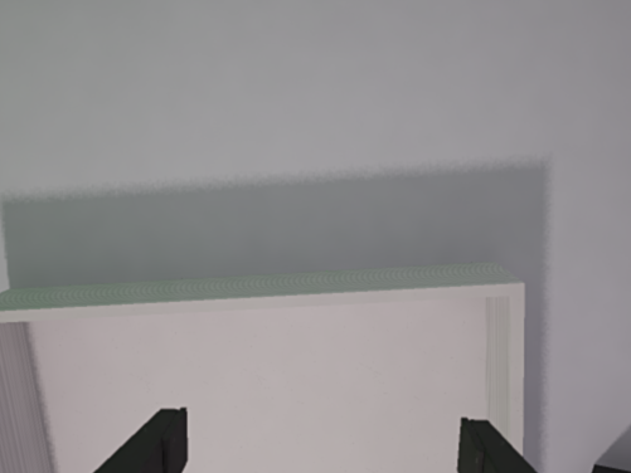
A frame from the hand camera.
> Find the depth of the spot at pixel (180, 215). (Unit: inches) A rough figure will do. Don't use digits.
eleven inches
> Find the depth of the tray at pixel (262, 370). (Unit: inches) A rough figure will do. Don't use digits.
eleven inches
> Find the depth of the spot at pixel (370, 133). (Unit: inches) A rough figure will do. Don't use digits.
ten inches
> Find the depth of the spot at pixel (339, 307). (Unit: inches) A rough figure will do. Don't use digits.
eleven inches
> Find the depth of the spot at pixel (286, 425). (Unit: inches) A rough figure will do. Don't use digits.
twelve inches
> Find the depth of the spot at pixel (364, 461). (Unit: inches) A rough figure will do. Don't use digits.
twelve inches
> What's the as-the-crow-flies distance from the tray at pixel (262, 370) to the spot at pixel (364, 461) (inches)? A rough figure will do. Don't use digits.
three inches
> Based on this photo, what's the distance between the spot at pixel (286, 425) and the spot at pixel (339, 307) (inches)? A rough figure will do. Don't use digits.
three inches
